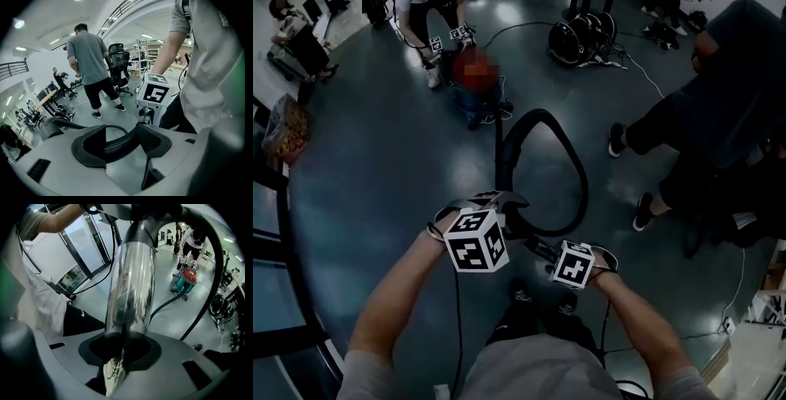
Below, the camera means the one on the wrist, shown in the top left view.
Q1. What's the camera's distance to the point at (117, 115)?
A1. 1.166 m

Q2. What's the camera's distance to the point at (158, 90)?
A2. 0.122 m

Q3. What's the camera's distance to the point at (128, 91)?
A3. 1.801 m

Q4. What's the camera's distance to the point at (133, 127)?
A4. 0.924 m

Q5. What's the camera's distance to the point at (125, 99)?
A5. 1.512 m

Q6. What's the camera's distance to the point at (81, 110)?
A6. 1.424 m

